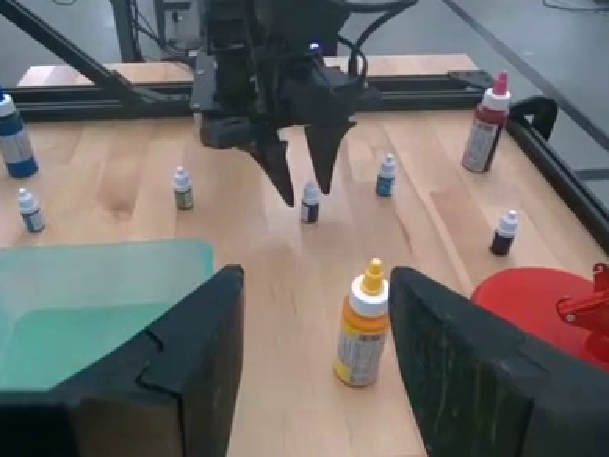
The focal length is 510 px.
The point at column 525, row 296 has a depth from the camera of 17 inches.
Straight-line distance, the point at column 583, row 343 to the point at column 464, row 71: 20 inches.
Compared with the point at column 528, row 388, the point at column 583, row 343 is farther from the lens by 14 inches.
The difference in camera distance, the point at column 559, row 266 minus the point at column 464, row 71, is -11 inches.
